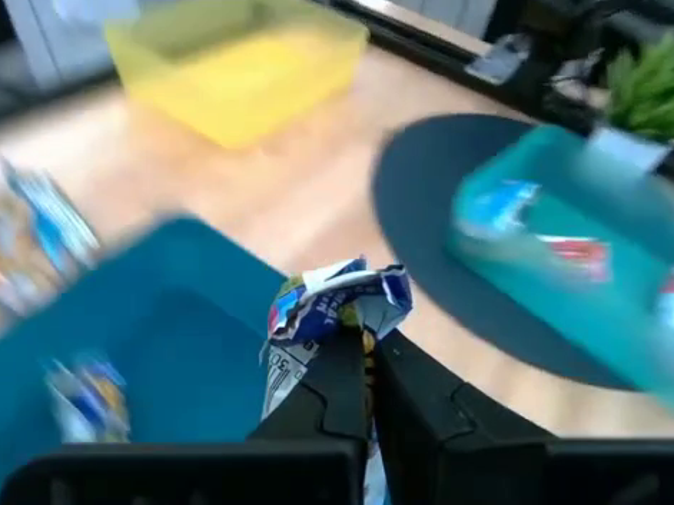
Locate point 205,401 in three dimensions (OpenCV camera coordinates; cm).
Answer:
(-8.7, 9.8, 30.1)

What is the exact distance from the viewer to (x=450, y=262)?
425mm

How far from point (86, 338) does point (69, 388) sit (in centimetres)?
3.3

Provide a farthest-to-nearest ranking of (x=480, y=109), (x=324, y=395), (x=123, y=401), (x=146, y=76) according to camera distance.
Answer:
(x=480, y=109), (x=146, y=76), (x=123, y=401), (x=324, y=395)

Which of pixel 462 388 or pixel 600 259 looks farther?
pixel 600 259

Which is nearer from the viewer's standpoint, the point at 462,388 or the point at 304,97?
the point at 462,388

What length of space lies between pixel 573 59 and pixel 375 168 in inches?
12.55

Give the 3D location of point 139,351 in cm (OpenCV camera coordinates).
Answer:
(-13.7, 6.8, 31.4)

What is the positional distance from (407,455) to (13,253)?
35.2cm

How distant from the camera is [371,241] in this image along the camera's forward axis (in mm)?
428

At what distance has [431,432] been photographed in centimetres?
6.2

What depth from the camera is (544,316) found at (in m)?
0.396

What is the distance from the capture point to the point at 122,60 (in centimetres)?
46.9

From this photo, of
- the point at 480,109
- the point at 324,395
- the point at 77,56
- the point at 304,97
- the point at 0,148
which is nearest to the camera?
the point at 324,395

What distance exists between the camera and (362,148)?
1.709 ft

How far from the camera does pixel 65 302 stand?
0.860 ft

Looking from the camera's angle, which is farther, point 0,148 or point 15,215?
point 0,148

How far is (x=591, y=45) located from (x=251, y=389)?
57.9cm

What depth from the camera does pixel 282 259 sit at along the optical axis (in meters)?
0.392

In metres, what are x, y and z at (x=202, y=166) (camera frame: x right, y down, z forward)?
(-0.133, -0.084, 0.451)

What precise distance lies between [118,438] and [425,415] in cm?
25.0

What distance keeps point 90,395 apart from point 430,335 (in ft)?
0.801

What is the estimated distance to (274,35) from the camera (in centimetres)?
63.4
